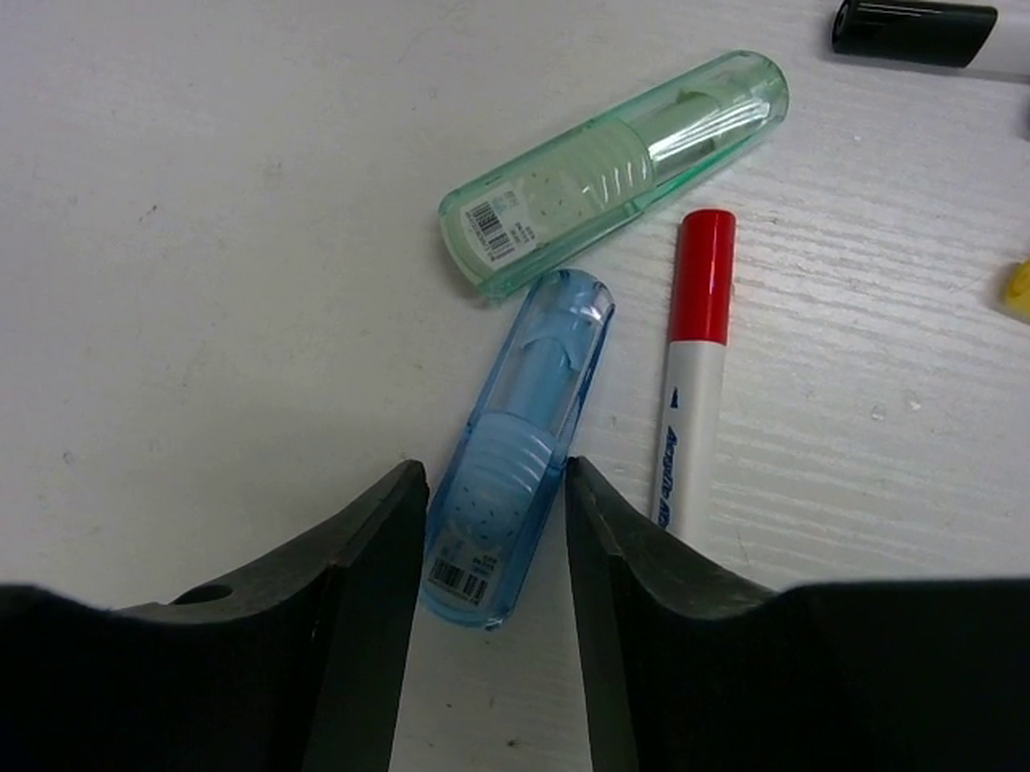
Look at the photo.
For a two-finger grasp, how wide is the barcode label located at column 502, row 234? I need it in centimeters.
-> 1.6 cm
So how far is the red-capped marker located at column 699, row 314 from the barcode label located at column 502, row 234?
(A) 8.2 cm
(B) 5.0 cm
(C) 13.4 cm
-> B
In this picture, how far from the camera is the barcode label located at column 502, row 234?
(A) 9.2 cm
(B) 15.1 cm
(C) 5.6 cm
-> B
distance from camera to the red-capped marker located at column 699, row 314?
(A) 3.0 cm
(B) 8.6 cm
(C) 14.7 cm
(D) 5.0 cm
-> C
